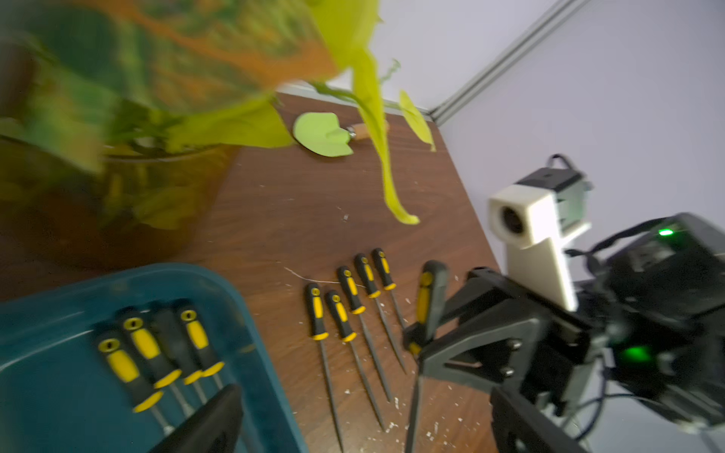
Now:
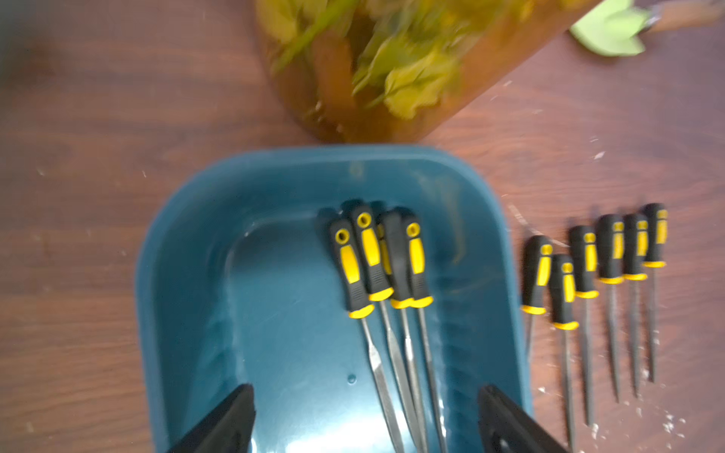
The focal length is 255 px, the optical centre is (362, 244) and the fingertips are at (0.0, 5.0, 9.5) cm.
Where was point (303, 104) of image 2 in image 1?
[48, 244]
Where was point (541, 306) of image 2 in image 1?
[324, 332]
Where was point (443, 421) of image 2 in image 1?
out of view
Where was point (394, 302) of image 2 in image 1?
[184, 379]
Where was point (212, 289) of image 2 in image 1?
out of view
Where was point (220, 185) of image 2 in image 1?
out of view
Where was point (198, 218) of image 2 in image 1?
out of view
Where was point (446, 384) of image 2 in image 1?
[255, 427]
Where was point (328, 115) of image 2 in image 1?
[79, 247]
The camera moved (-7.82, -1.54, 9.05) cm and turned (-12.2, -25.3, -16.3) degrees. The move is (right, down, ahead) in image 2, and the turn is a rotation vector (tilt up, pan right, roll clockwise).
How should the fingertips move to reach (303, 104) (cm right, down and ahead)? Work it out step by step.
Match in image 1: (48, 244)
Lens distortion: small
With the camera's turn undone = (48, 244) rotated by (12.2, 25.3, 16.3) degrees = (246, 145)
Disparity in x = 246 − 303 = -57 px
Pixels from centre = 246 − 362 = -116 px
Depth = (focal length × move right − pixels from centre × move ahead) / disparity = (255 × (-7.82) − (-116) × 9.05) / (-57) = (-1994.1 − (-1049.8)) / (-57) = -944.3 / (-57) = 16.6 cm
Right of the camera ≈ -3.9 cm
Down from the camera ≈ -8.6 cm
From the fingertips = (right, down, depth) − fingertips = (-3.9, -8.6, 16.6) − (0.0, 5.0, 9.5) = (-3.9, -13.6, 7.1) cm
Is that point where the fingertips would close? no
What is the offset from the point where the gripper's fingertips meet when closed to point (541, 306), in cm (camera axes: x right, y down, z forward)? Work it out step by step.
Match in image 1: (324, 332)
Lens distortion: small
With the camera's turn undone = (324, 332) rotated by (12.2, 25.3, 16.3) degrees = (422, 278)
Disparity in x = 422 − 541 = -119 px
Pixels from centre = 422 − 362 = 60 px
Depth = (focal length × move right − pixels from centre × move ahead) / disparity = (255 × (-7.82) − 60 × 9.05) / (-119) = (-1994.1 − 543) / (-119) = -2537.1 / (-119) = 21.3 cm
Right of the camera ≈ 14.9 cm
Down from the camera ≈ 4.8 cm
From the fingertips = (right, down, depth) − fingertips = (14.9, 4.8, 21.3) − (0.0, 5.0, 9.5) = (14.9, -0.2, 11.8) cm
Is that point where the fingertips would close? no
